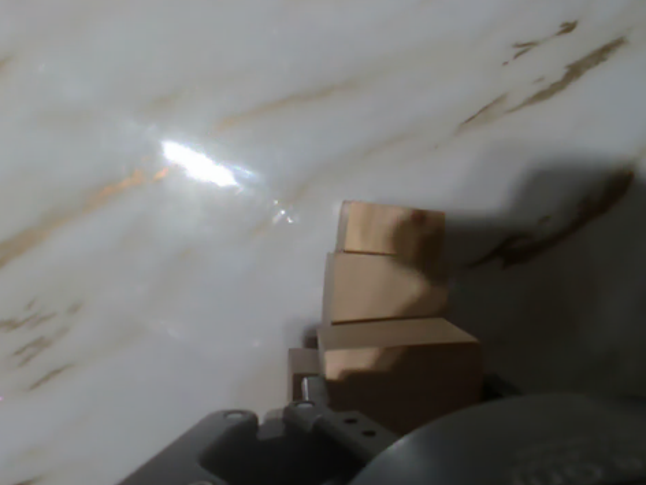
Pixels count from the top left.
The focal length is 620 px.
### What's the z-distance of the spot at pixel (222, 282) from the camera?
I'd say 356 millimeters.

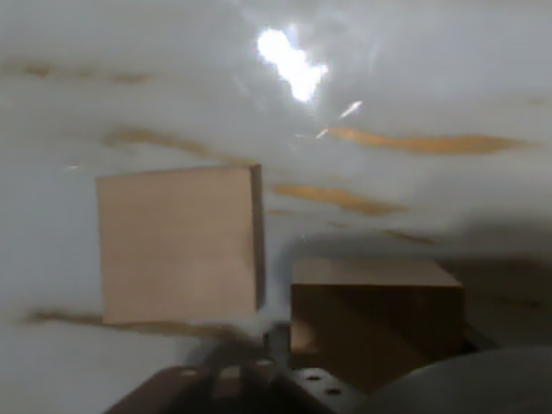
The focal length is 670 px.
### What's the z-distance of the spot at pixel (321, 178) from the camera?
I'd say 258 millimeters.

